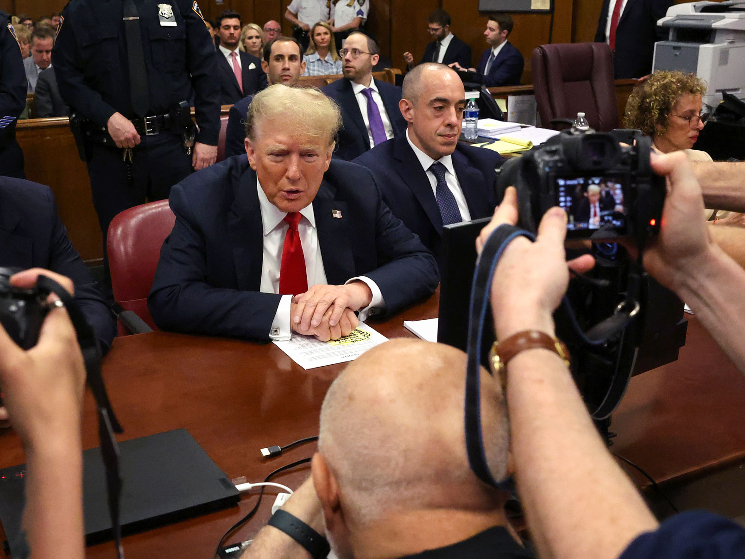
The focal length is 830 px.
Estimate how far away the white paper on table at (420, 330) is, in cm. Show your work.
Edge pixels: (403, 325), (438, 325)
Actual size ~ 8.6 cm
Apparent size = 438 - 403 = 35 px
Depth = focal length * actual size / apparent size = 830 * 8.6 / 35 = 203.9 cm
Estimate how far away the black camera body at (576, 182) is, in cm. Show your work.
Edge pixels: (496, 188), (665, 188)
Actual size ~ 21.4 cm
Apparent size = 665 - 496 = 169 px
Depth = focal length * actual size / apparent size = 830 * 21.4 / 169 = 105.1 cm
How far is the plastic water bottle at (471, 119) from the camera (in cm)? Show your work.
Edge pixels: (472, 92), (469, 141)
Actual size ~ 28.2 cm
Apparent size = sqrt((472 - 469)**2 + (141 - 92)**2) = 49 px
Depth = focal length * actual size / apparent size = 830 * 28.2 / 49 = 477.7 cm
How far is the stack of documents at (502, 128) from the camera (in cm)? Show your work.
Edge pixels: (477, 122), (521, 128)
Actual size ~ 25.8 cm
Apparent size = sqrt((521 - 477)**2 + (128 - 122)**2) = 44 px
Depth = focal length * actual size / apparent size = 830 * 25.8 / 44 = 486.7 cm
